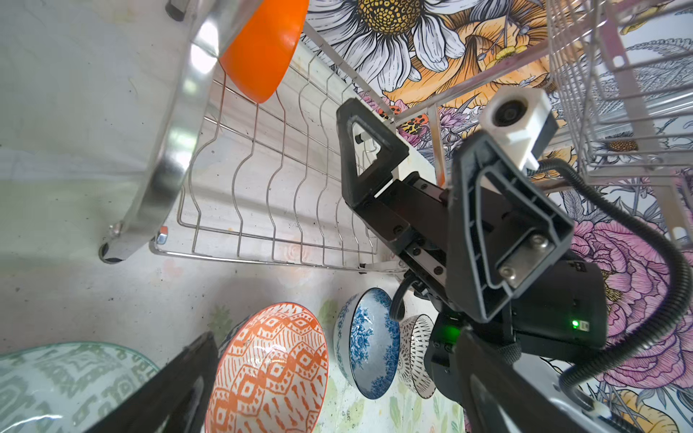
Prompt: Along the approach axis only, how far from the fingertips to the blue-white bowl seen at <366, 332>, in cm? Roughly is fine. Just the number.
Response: 19

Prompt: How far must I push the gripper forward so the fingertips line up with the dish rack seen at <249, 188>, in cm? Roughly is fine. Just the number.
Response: 19

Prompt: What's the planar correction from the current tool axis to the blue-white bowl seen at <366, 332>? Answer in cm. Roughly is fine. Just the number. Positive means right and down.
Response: 5, 23

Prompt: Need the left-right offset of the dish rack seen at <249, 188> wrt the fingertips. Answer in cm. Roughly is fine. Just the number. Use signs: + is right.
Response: -10

